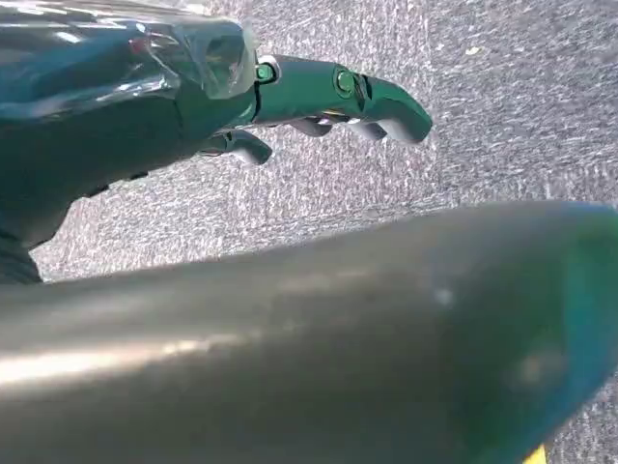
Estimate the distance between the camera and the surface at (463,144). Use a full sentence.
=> The surface at (463,144) lies at roughly 615 millimeters from the camera.
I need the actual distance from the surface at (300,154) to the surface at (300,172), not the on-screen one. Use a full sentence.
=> Taking depth into account, the surface at (300,154) and the surface at (300,172) are 37 millimeters apart.
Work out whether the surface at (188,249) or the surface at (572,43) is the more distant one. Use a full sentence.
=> Between the surface at (188,249) and the surface at (572,43), the object deeper in the scene is the surface at (188,249).
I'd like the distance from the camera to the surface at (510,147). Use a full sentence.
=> The distance between the lens and the surface at (510,147) is 579 millimeters.
